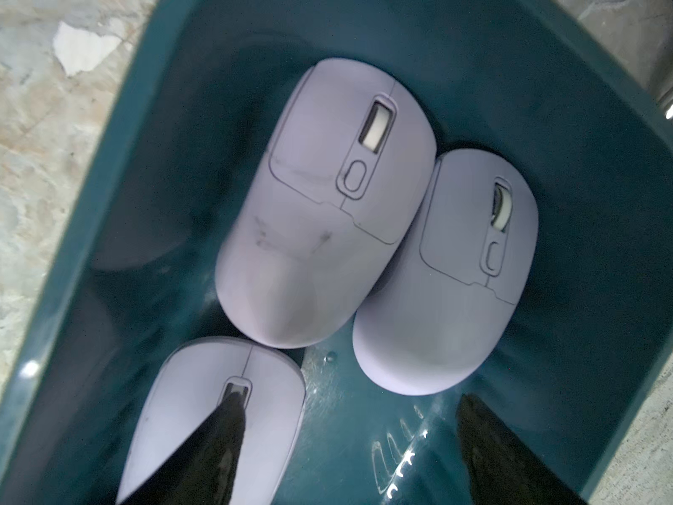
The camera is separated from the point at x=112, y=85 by 11.0 cm.
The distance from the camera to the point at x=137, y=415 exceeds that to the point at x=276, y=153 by 3.5 cm.
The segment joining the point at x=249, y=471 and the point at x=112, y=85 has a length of 14.9 cm.
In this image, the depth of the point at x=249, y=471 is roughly 11.4 cm.
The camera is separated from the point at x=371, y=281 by 10.6 cm.
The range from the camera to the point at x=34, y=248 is 11.5 cm.
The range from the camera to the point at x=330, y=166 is 9.0 cm.
